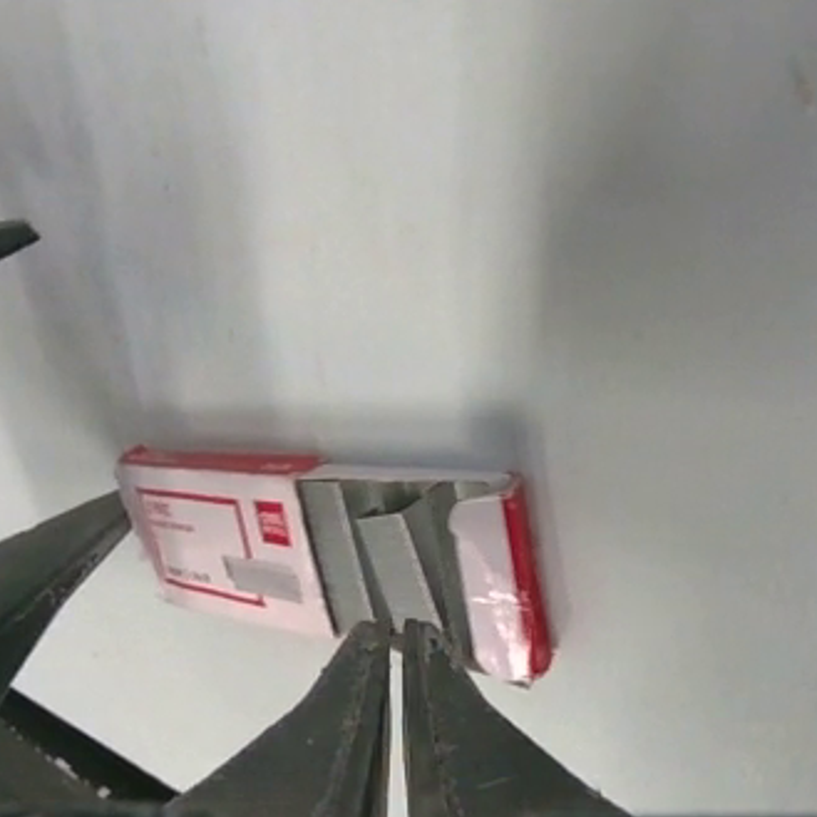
In gripper-forward terms, how far away is the box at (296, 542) from the tips?
(A) 0.025 m
(B) 0.045 m
(C) 0.079 m
(D) 0.014 m
B
Is the box to the gripper's left or to its right?
(A) left
(B) right
A
